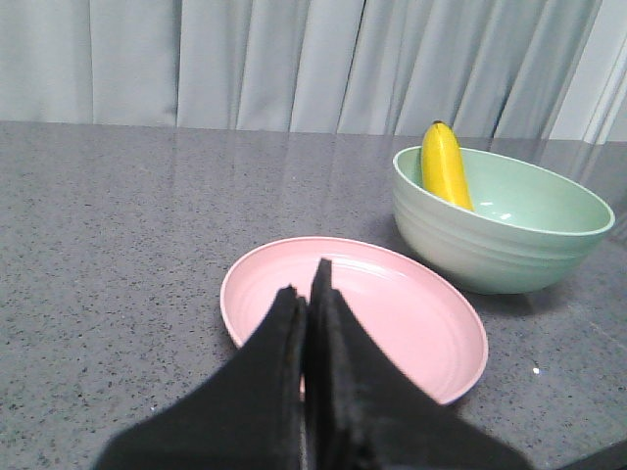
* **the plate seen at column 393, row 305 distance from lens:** 40.0 cm
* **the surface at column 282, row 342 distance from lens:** 9.0 cm
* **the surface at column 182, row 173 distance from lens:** 58.8 cm
